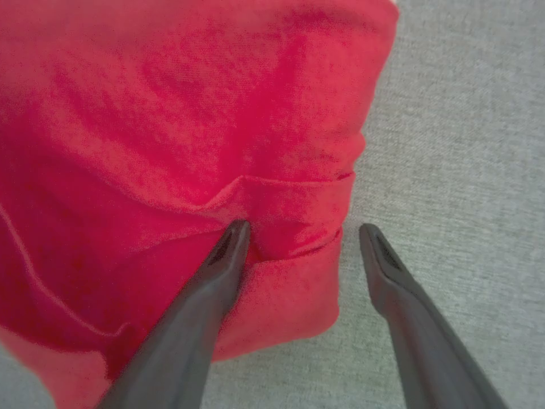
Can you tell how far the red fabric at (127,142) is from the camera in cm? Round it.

11 cm

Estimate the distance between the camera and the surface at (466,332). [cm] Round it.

11 cm

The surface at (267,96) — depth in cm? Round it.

11 cm

